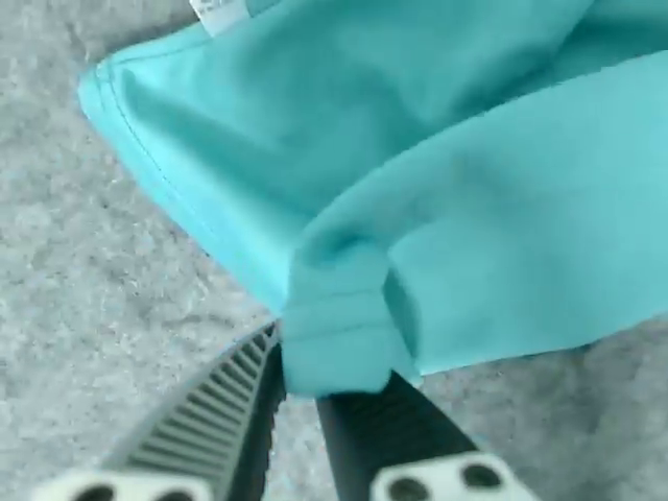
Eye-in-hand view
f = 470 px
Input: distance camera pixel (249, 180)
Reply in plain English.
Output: The camera is 0.158 metres from pixel (249, 180).
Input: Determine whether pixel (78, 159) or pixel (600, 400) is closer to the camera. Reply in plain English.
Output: Pixel (78, 159) is closer to the camera.
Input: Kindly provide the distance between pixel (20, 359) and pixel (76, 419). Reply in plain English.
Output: I'd say 0.035 metres.
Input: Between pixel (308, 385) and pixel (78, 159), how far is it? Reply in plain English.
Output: Looks like 0.120 metres.
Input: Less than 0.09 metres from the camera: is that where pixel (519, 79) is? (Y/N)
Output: N
